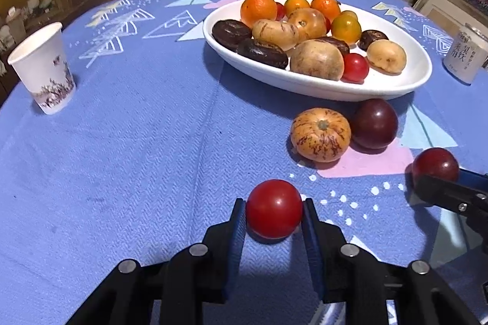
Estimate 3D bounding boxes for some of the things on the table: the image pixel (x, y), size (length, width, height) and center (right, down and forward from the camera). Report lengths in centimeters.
- small orange pumpkin: [321, 135], [3.7, 3.2, 3.0], [4.9, -1.3, 15.2] cm

